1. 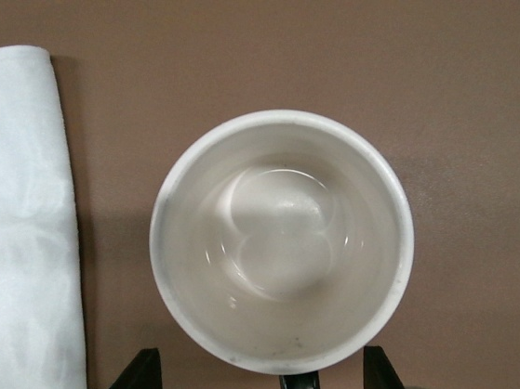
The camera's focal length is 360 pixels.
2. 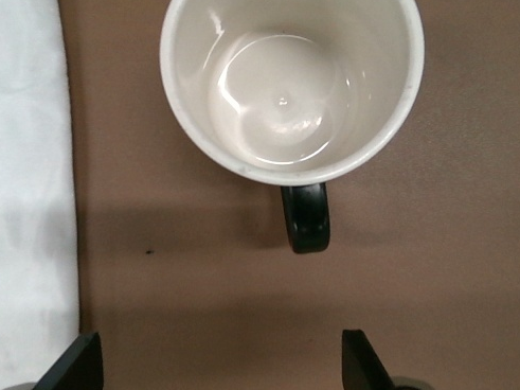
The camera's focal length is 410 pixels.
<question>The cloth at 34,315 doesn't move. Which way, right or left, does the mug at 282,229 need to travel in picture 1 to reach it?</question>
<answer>Left</answer>
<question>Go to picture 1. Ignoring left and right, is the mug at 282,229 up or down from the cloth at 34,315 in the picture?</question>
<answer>Up</answer>
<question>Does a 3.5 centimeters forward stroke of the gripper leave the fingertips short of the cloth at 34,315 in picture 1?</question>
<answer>Yes</answer>
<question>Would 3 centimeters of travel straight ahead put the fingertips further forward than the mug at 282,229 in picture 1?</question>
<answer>No</answer>
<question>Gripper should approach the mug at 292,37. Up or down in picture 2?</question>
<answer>Up</answer>
